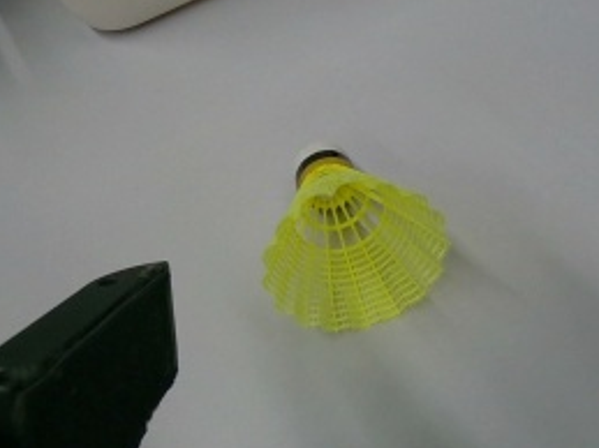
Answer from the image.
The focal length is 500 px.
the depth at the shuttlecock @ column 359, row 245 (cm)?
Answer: Looks like 20.6 cm.
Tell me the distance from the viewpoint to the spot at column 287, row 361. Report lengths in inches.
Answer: I'd estimate 7.4 in.
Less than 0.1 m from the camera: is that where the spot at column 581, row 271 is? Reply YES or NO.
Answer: NO
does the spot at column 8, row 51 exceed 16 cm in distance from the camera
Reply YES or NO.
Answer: YES
